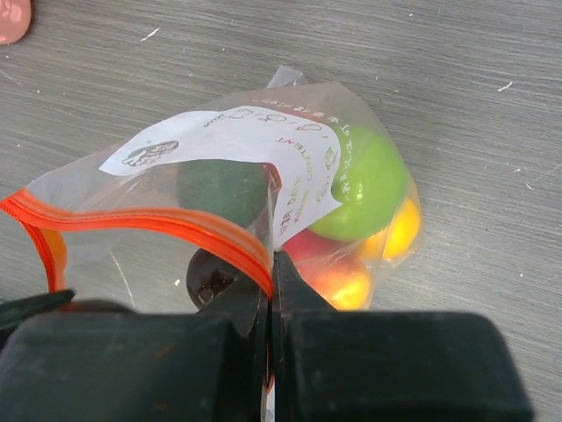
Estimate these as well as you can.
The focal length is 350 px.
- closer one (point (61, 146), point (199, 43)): point (199, 43)
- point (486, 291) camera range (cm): 32
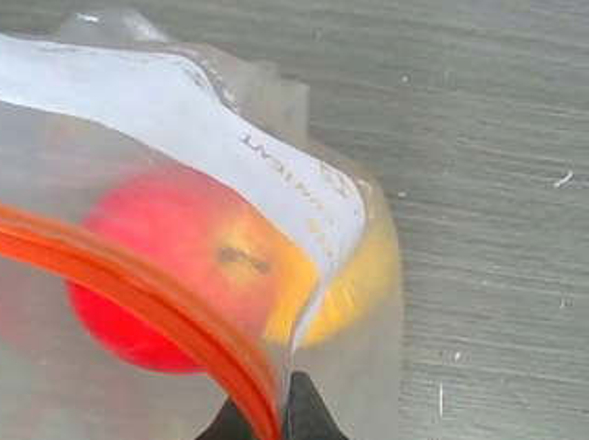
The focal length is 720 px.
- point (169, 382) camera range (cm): 38
